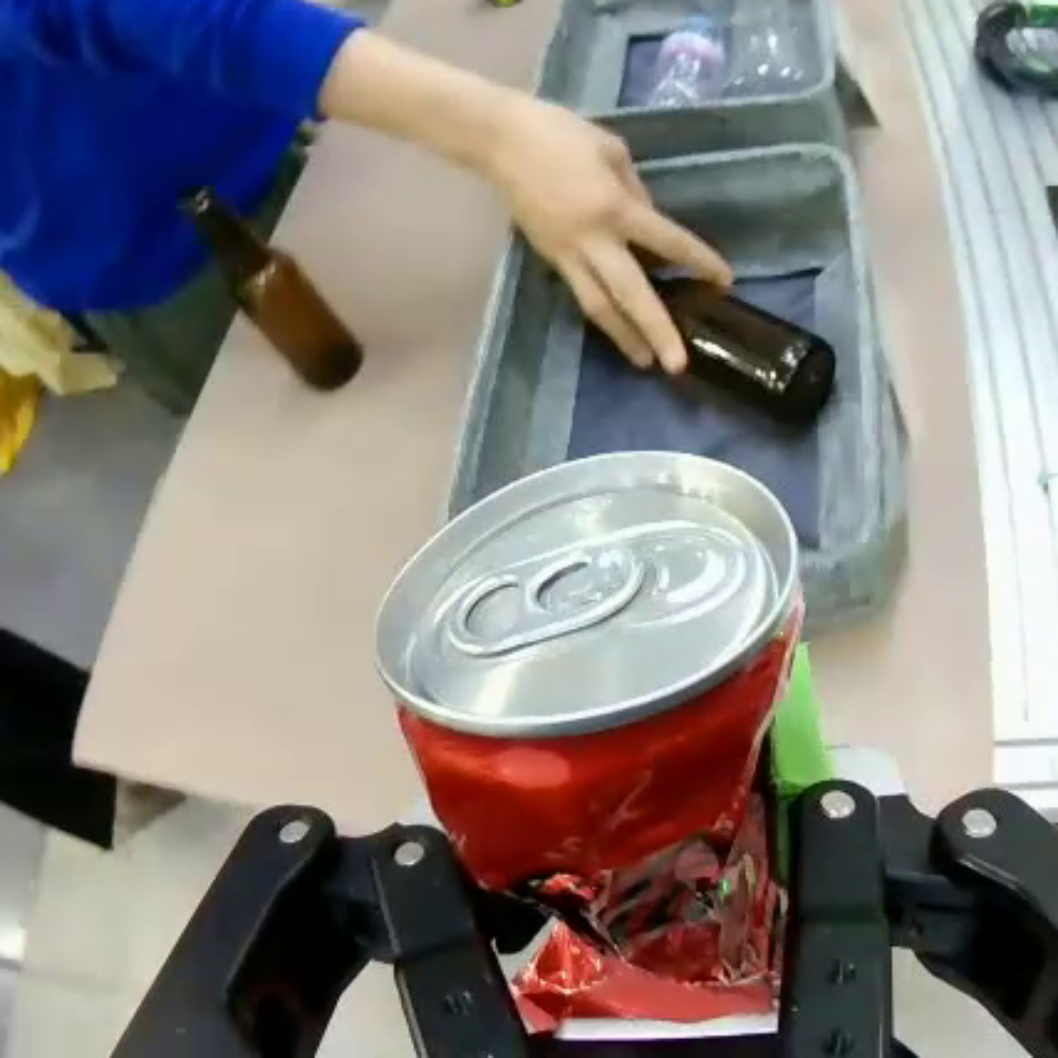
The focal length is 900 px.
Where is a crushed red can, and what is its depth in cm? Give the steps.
Pixel: (590, 635)
Opposite edges: (400, 717), (799, 619)
Apparent size = √((799 − 400)² + (717 − 619)²) = 411 px
Physical size ≈ 4.8 cm
Depth = focal length × physical size ÷ apparent size = 900 × 4.8 ÷ 411 = 10.5 cm
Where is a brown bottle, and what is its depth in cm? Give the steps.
Pixel: (276, 296)
Opposite edges: (244, 307), (299, 265)
Apparent size = √((299 − 244)² + (307 − 265)²) = 69 px
Physical size ≈ 4.9 cm
Depth = focal length × physical size ÷ apparent size = 900 × 4.9 ÷ 69 = 63.9 cm
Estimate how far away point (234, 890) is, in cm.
9.7
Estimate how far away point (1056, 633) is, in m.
0.524
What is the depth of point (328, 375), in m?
0.663
